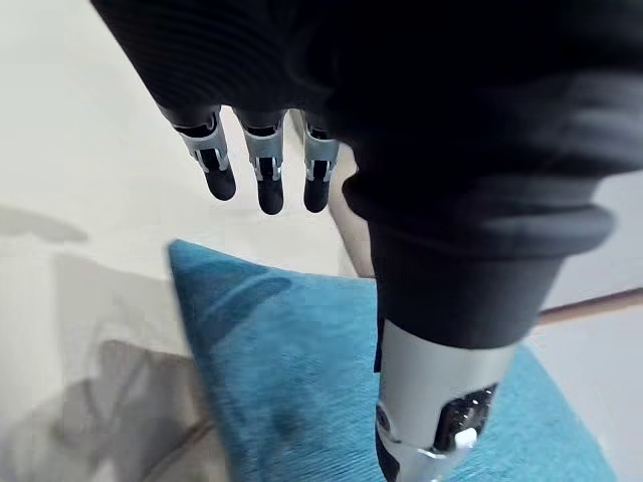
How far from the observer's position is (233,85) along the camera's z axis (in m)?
0.073

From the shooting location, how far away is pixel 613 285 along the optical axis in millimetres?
748

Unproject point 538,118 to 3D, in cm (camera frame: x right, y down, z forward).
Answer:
(3.1, -2.0, 4.5)

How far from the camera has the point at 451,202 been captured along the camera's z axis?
0.164ft

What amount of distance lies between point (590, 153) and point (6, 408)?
25.6cm

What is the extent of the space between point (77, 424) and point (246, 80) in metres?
0.192

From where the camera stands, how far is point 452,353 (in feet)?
0.207

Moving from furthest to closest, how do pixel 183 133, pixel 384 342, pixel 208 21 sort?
1. pixel 183 133
2. pixel 384 342
3. pixel 208 21

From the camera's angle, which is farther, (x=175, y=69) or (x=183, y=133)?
(x=183, y=133)

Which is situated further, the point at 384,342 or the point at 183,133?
the point at 183,133

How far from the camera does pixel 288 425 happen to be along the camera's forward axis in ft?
0.397

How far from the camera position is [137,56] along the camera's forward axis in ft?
0.223

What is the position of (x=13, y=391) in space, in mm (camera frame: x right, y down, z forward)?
(-165, 74, 156)

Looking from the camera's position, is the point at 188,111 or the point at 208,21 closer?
the point at 208,21

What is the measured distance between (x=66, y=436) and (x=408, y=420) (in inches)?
7.15

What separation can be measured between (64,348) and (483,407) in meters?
0.200

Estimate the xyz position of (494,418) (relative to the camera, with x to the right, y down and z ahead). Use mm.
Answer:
(99, 100, 181)

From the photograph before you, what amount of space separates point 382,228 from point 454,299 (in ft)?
0.062

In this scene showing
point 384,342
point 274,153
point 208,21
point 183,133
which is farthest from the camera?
point 274,153

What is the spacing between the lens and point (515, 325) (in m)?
0.062

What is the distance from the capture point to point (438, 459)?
0.266 feet

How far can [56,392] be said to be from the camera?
157 mm
